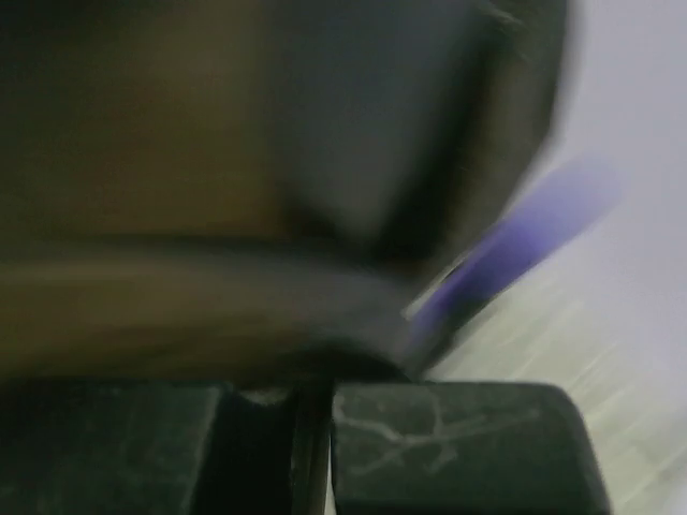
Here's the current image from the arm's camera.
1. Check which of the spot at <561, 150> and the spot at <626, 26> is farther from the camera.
the spot at <561, 150>
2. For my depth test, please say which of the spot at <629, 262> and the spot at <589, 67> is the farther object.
the spot at <629, 262>
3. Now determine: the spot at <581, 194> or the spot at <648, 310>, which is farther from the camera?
the spot at <648, 310>
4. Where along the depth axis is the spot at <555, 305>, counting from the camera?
22.3 inches
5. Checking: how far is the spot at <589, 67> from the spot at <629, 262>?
10.0 inches
